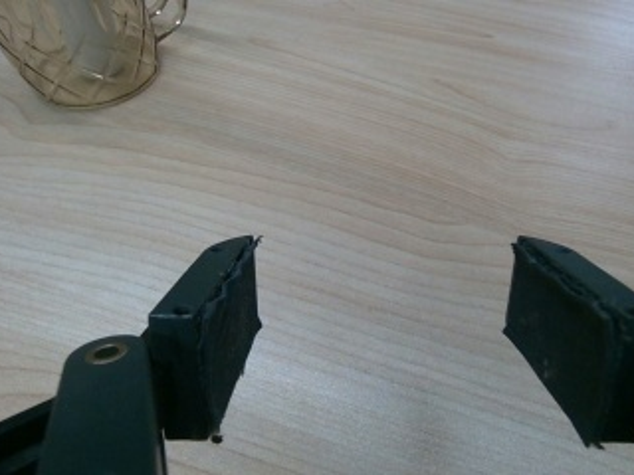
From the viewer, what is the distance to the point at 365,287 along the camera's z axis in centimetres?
17.0

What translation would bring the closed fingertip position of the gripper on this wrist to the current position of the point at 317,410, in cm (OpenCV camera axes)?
(-1.6, 5.2, 3.4)

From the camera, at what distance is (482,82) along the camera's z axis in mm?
239

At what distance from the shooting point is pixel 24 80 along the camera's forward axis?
0.228 meters

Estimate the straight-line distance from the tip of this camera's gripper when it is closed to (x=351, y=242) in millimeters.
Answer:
71

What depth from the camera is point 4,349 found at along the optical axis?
0.162m

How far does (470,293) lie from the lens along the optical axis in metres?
0.167

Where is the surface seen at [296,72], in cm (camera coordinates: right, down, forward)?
(-1.1, -9.5, 24.7)

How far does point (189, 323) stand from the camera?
72 mm

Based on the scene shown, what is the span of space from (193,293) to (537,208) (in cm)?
16.6

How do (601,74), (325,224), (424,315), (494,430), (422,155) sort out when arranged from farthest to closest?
(601,74), (422,155), (325,224), (424,315), (494,430)

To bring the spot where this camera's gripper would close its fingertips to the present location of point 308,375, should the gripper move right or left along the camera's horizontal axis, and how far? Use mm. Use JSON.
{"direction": "left", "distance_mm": 19}

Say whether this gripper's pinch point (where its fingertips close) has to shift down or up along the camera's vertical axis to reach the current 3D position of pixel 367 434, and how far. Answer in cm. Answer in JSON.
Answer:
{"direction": "down", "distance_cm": 5.9}

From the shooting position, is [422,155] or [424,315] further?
[422,155]

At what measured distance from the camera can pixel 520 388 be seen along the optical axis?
14.6 centimetres

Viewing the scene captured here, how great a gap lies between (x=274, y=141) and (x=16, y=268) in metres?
0.122

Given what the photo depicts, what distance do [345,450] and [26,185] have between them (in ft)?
0.599

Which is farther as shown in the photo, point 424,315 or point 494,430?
point 424,315

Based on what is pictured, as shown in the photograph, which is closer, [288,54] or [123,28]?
[123,28]

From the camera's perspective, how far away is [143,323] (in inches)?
6.51

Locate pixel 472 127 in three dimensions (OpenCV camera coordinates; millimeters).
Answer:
(81, -57, 219)

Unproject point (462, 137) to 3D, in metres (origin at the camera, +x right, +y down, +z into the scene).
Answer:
(0.075, -0.051, 0.215)

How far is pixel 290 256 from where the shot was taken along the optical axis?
7.07 inches

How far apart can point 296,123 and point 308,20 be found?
0.318 feet

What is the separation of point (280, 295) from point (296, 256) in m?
0.019

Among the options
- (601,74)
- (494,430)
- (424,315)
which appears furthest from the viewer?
(601,74)

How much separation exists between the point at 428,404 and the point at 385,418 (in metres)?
0.016
